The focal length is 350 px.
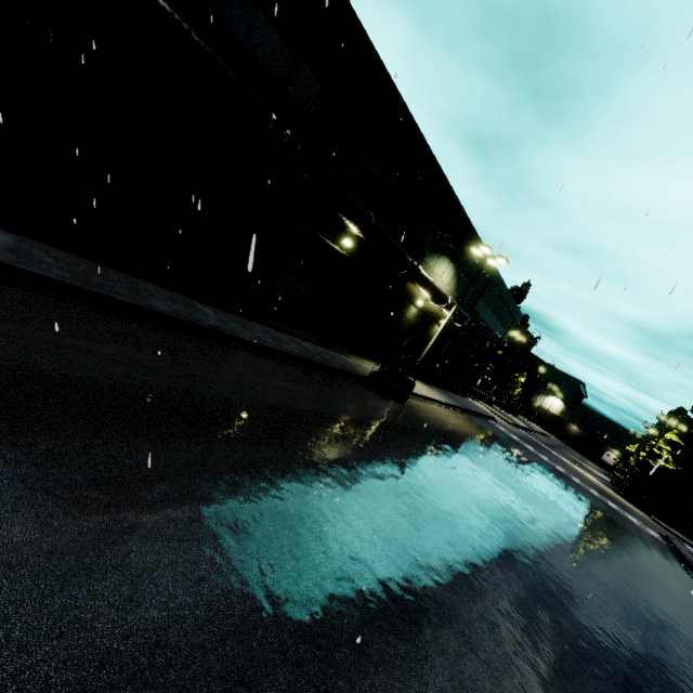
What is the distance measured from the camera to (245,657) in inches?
117

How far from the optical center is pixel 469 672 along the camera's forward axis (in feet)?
13.7

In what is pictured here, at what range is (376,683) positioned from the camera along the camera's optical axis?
3408mm

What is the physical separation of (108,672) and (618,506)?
38.6 meters

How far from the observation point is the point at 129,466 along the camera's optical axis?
4125mm

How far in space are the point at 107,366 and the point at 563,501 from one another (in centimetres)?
2032

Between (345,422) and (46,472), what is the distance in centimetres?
709

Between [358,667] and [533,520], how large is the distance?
10.4 metres

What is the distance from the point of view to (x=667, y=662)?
24.6 feet

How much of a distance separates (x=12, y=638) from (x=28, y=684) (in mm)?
325

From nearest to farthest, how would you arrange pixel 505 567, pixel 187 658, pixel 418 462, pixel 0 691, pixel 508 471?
pixel 0 691 < pixel 187 658 < pixel 505 567 < pixel 418 462 < pixel 508 471

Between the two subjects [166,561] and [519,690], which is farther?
[519,690]

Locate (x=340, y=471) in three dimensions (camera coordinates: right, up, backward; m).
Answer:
(-0.12, -2.53, -7.00)

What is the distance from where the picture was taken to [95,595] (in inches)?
109

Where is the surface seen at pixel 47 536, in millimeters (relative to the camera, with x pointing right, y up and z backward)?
(-2553, -1621, -2955)

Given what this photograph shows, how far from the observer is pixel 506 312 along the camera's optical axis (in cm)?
3478

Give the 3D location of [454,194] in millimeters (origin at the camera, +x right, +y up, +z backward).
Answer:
(6141, 8671, -19750)

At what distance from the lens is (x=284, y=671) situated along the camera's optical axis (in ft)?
9.97

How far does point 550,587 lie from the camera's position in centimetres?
761

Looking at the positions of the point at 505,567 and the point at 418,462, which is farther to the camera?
the point at 418,462

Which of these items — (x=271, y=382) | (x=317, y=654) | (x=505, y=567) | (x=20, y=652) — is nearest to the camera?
(x=20, y=652)

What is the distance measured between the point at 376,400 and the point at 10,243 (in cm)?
1189

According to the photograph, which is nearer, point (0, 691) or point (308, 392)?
point (0, 691)
